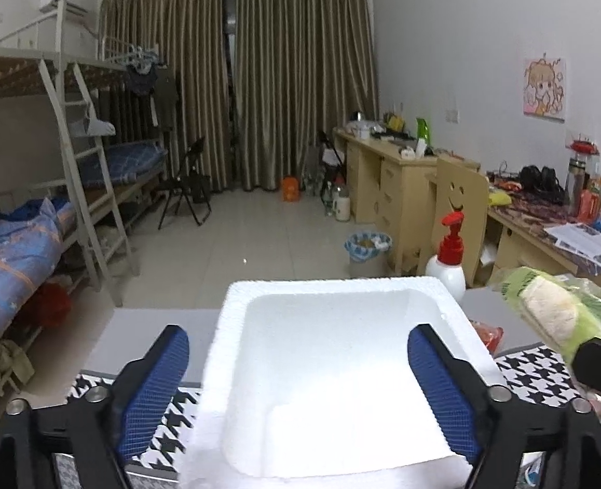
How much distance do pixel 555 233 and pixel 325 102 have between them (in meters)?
3.07

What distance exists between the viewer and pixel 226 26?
2.95 meters

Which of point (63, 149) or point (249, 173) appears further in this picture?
point (249, 173)

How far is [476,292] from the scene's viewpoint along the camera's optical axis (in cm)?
49.0

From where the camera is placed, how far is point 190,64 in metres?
2.97

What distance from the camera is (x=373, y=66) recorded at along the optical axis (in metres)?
3.19

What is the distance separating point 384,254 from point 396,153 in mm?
618

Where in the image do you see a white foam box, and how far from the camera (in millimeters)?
(325, 377), 265 millimeters

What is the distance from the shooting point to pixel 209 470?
0.11m

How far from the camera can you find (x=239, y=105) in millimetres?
3243

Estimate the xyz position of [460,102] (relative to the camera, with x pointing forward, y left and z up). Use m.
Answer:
(1.792, -1.073, 0.945)

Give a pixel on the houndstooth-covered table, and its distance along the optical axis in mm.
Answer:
(533,371), 313 mm

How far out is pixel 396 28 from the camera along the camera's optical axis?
8.243 feet

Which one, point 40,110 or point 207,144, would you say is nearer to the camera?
point 40,110

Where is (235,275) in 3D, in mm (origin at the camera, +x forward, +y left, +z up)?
(1956, 404, -194)

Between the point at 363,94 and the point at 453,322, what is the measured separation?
364.1 cm

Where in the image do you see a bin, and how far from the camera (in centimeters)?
(367, 250), 167.7 centimeters

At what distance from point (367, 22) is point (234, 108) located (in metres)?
1.85

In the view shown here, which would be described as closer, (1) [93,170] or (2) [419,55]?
(2) [419,55]

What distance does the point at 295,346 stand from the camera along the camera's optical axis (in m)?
0.25
